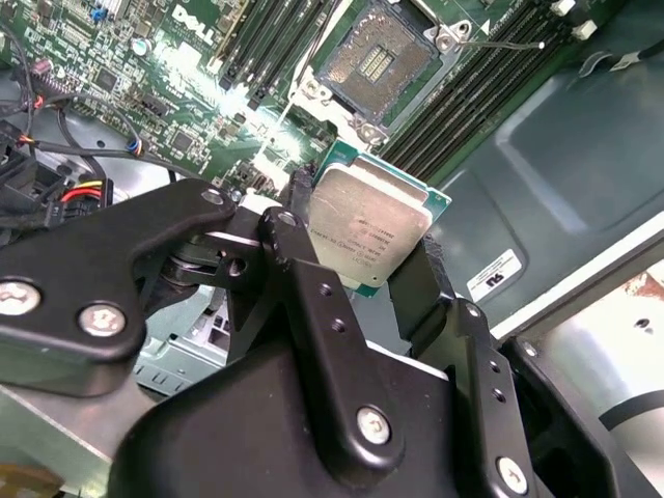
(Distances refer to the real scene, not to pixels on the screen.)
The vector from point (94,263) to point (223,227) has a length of 4 cm.
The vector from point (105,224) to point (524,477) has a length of 9 cm.
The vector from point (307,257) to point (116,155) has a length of 23 cm.
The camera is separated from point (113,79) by 26 cm.
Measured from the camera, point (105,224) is 8 cm away.
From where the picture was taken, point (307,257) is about 10 cm away.
